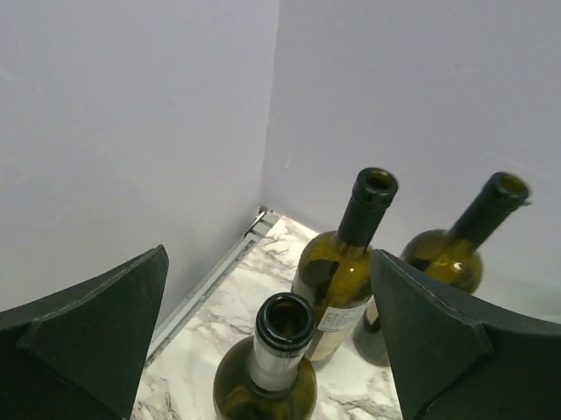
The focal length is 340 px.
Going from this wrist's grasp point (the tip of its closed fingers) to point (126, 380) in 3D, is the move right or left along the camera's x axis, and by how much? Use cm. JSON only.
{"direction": "left", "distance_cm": 4.4}

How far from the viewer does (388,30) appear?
1.158ft

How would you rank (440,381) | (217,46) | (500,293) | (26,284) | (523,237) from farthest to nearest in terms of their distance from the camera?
(500,293)
(523,237)
(217,46)
(26,284)
(440,381)

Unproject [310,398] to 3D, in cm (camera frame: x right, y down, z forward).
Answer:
(1.8, 12.5, 23.0)

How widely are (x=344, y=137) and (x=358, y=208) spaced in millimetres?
240

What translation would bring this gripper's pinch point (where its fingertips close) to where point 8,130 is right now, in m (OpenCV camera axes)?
(-0.148, -0.066, 0.042)

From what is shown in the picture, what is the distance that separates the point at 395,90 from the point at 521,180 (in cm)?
18.0

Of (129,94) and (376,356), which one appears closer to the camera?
(129,94)

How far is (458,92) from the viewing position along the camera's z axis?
355mm

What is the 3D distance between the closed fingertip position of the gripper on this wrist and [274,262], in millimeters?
387

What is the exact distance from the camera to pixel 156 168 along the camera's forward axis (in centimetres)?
32.1

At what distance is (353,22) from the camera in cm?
36.5

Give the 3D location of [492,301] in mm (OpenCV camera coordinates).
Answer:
(309, 129, 503)

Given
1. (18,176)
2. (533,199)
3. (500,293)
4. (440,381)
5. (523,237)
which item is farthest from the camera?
(500,293)

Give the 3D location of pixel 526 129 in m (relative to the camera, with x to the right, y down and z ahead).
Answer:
(0.246, -0.086, 0.344)

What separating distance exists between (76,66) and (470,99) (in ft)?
1.16

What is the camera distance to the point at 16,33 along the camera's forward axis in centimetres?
17.5

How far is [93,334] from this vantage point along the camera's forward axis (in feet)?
0.30

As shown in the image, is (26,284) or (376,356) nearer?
(26,284)

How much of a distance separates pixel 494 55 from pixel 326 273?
25.9cm

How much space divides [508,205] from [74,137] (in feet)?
1.03

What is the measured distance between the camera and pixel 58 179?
0.23 m

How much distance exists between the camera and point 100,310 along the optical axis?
9.5 centimetres

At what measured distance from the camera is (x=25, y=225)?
0.742ft

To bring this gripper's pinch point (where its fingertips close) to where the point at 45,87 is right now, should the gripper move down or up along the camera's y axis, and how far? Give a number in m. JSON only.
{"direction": "up", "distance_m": 0.093}

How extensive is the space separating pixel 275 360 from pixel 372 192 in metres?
0.12

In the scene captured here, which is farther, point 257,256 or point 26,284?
point 257,256
